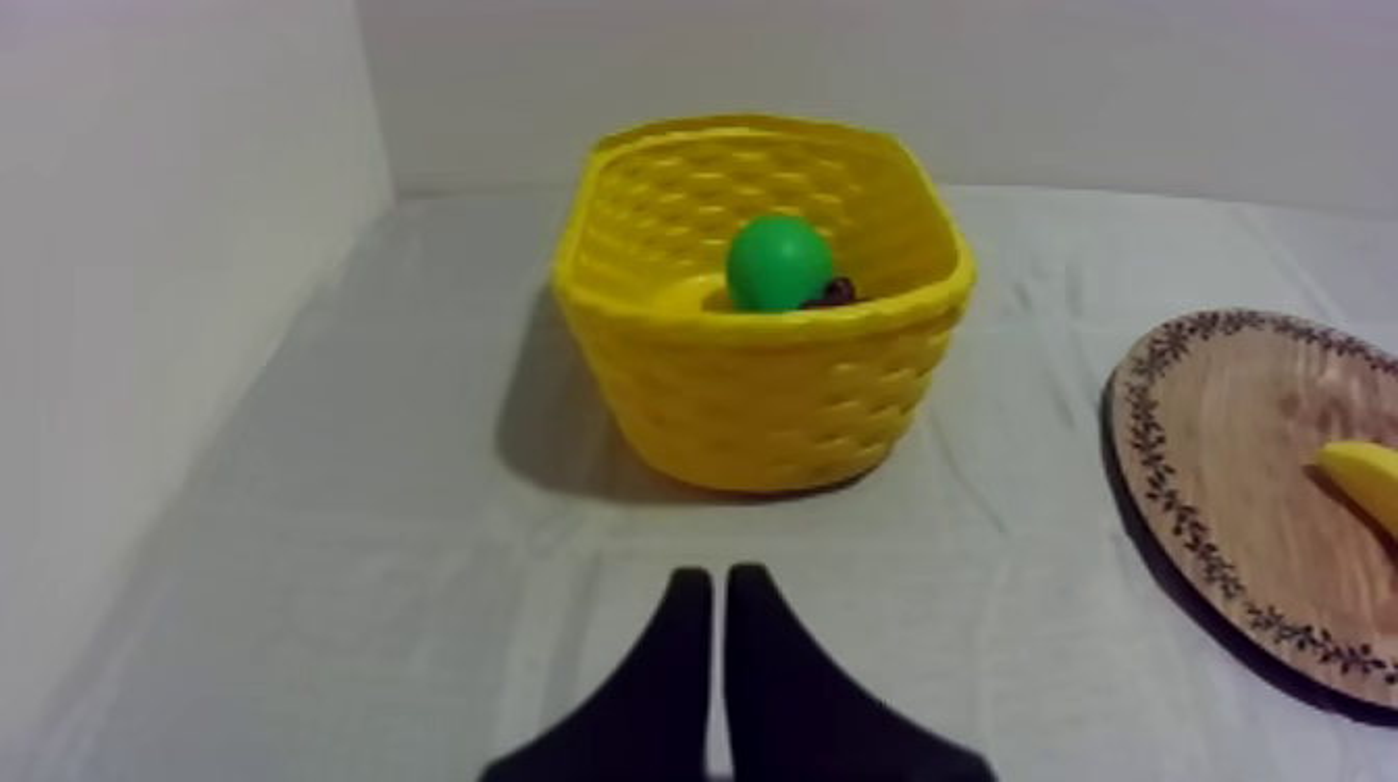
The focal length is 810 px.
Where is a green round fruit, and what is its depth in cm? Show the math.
Location: (777, 263)
Opposite edges: (729, 264), (833, 264)
Size in the image = 833 - 729 = 104 px
Physical size ≈ 5.8 cm
Distance = focal length · physical size / size in the image = 810 · 5.8 / 104 = 45.2 cm
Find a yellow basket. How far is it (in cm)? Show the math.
Location: (760, 396)
Opposite edges: (553, 285), (957, 322)
Size in the image = √((957 - 553)² + (322 - 285)²) = 406 px
Physical size ≈ 16.7 cm
Distance = focal length · physical size / size in the image = 810 · 16.7 / 406 = 33.3 cm
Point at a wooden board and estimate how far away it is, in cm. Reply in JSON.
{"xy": [1228, 437], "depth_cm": 37.6}
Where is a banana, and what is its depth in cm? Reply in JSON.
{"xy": [1365, 479], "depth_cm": 31.8}
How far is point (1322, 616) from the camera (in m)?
0.277
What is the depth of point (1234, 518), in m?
0.333
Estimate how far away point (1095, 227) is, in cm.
57.6
